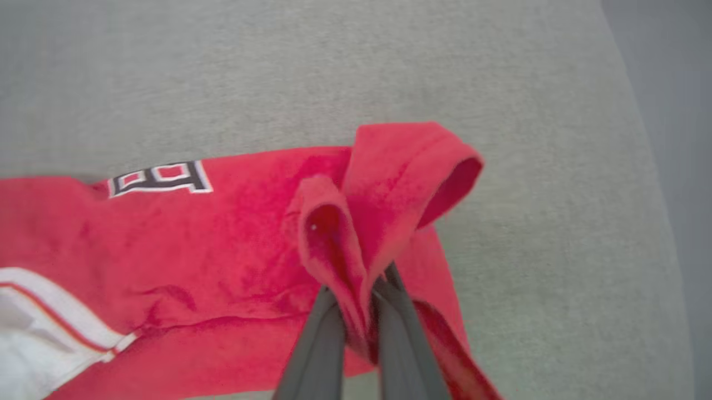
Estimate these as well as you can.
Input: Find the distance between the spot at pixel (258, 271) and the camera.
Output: It's 0.17 meters away.
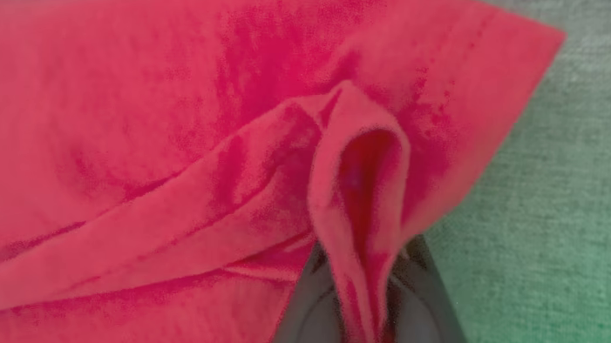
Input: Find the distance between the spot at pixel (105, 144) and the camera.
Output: It's 0.11 meters away.
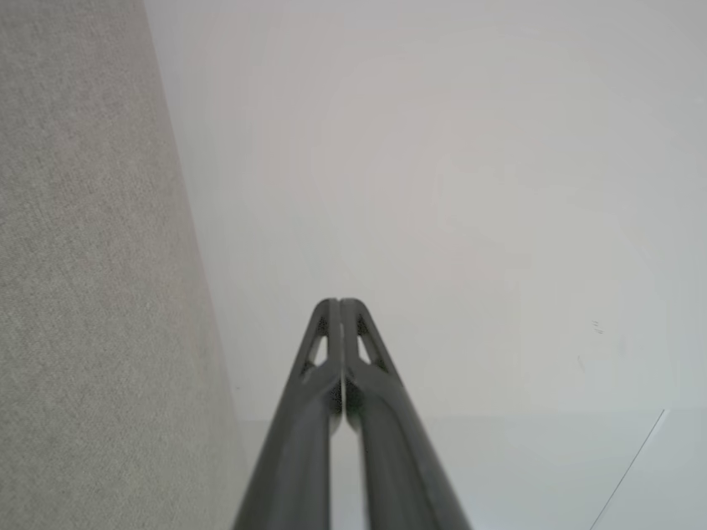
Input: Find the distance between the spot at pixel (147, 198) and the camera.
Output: It's 0.31 meters away.
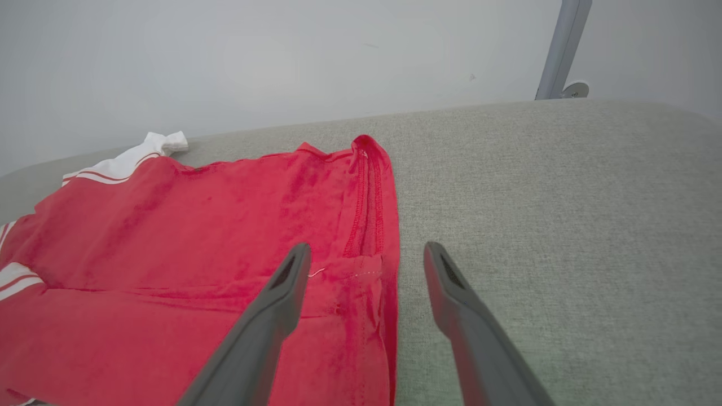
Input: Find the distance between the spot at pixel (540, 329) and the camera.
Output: It's 0.15 meters away.
